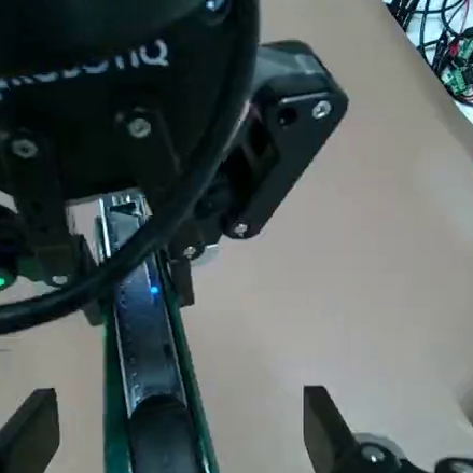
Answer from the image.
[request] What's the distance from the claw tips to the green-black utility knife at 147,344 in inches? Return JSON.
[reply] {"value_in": 1}
